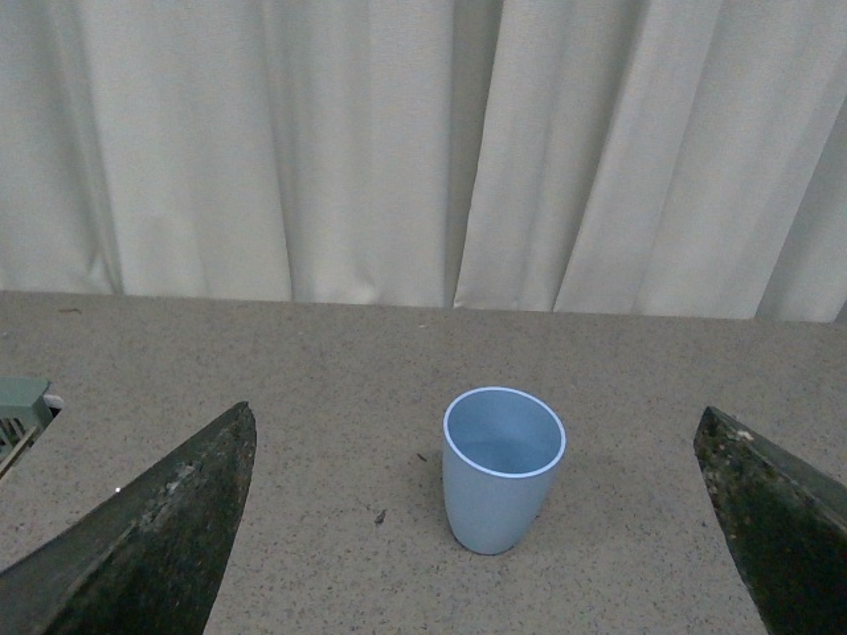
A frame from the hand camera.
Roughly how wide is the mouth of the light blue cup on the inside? About 74 millimetres.
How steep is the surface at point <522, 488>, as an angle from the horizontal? About 83°.
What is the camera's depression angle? About 33°.
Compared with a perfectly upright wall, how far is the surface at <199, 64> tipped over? About 2°.
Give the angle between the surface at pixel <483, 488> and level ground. About 83°.
